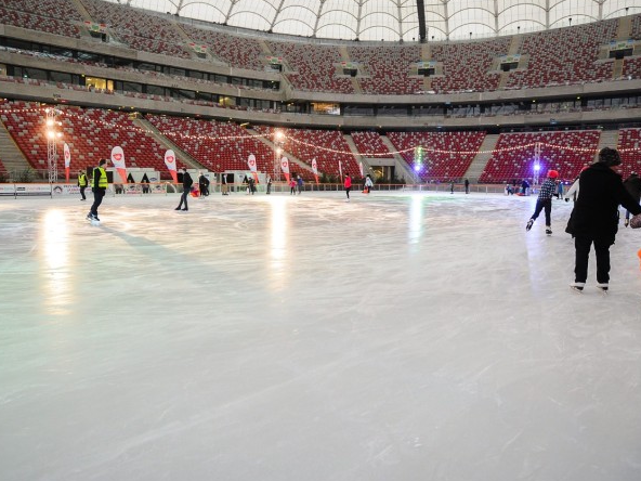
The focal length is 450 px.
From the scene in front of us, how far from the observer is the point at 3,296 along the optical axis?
455 cm

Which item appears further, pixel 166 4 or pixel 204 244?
pixel 166 4

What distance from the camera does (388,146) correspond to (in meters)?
52.6

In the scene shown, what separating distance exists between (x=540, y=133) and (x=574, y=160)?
6.55 metres

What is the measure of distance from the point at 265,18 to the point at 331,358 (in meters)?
56.3

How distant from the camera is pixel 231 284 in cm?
535

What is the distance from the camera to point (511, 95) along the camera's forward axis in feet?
166

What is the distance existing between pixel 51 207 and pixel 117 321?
655 inches

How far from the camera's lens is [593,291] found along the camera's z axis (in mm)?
5473

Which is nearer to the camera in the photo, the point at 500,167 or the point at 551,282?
the point at 551,282

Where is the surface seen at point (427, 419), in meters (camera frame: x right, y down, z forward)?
(0.55, 0.93, 2.44)

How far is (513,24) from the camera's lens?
53.3 m

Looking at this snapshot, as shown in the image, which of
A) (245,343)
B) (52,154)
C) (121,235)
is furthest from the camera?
(52,154)

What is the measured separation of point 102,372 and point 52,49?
46.1 m

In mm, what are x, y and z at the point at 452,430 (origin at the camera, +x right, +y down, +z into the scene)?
(647, 941, 2348)

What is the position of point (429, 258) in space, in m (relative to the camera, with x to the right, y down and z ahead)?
(1.72, 0.27, 7.40)

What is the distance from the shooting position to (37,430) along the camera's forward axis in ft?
7.21

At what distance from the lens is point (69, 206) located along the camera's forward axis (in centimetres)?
1830

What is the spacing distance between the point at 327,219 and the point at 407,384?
11.3m

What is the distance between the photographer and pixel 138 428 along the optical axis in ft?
7.42

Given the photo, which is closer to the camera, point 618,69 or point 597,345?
point 597,345

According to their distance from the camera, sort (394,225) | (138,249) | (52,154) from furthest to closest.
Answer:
1. (52,154)
2. (394,225)
3. (138,249)

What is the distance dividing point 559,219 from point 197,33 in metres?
46.3
